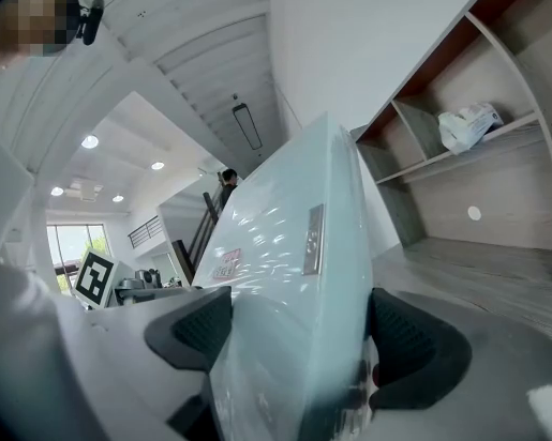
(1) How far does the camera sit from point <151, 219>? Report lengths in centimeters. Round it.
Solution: about 568 cm
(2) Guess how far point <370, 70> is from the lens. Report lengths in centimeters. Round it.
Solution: about 44 cm
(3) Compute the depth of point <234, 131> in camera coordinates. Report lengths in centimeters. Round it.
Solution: about 253 cm
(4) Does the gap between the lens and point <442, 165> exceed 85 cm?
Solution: no
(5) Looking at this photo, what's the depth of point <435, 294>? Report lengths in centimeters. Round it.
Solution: about 30 cm
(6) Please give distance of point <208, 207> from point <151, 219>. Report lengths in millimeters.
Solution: about 3155 mm
